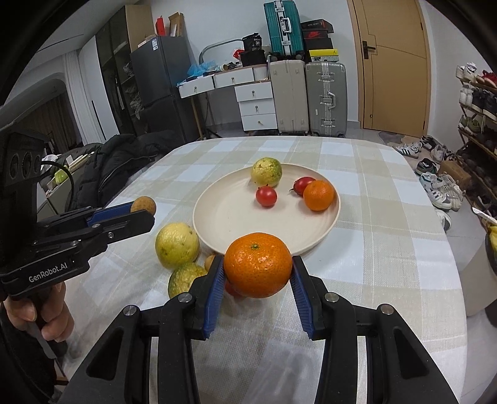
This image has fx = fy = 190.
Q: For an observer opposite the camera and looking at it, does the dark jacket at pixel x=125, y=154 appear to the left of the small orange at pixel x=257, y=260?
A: No
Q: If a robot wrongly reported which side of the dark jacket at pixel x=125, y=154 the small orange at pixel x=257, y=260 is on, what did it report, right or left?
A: Left
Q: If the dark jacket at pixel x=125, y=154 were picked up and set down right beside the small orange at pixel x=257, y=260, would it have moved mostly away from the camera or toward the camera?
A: Toward the camera
